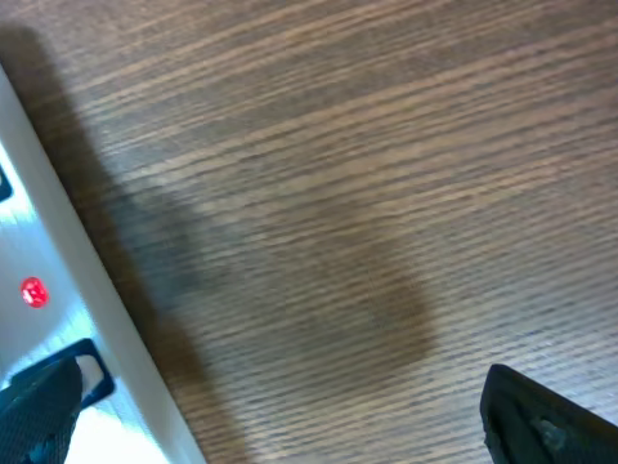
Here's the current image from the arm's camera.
How far in front of the end effector tip, along its axis, is the red light @ column 32, row 289?
Roughly 1.4 centimetres.
How far to the left or right of where the gripper is pointing is the red light @ column 32, row 289?
Estimate: 6.1 centimetres left.
For the gripper to line up with the red light @ column 32, row 289, what vertical move in the end effector's frame is needed?
You need 1.6 centimetres up.
